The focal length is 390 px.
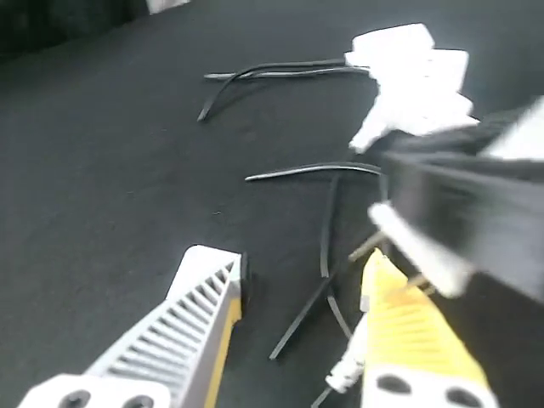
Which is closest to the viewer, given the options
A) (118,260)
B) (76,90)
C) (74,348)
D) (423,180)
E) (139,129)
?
(423,180)

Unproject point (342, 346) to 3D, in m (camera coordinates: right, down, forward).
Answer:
(0.038, 0.071, 0.189)

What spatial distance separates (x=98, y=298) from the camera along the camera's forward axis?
218mm

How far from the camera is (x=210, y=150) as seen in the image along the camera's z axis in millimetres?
280

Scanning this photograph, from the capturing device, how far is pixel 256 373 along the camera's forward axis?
18.5 cm

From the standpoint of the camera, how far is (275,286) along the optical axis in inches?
8.31

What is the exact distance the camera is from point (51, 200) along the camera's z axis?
26.7 cm

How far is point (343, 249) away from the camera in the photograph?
22.0 centimetres

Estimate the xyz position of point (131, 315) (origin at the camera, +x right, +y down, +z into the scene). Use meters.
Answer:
(-0.071, 0.063, 0.209)

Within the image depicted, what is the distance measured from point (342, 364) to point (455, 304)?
6.9cm

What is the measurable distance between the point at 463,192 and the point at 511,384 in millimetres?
143

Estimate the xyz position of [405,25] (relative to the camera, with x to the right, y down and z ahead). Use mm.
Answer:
(129, -156, 350)

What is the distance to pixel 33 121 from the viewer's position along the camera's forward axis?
0.323 meters

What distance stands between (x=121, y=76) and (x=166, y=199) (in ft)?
0.523

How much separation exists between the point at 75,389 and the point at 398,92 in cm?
25.8

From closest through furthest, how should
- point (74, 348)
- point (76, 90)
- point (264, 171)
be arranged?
point (74, 348), point (264, 171), point (76, 90)

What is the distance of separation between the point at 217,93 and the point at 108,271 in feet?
0.554

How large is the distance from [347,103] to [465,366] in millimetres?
244

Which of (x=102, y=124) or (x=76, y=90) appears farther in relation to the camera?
(x=76, y=90)

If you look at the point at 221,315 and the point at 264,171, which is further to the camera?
the point at 264,171

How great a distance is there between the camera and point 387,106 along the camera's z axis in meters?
0.253

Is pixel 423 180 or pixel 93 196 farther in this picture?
pixel 93 196

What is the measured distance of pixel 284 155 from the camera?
0.270 meters
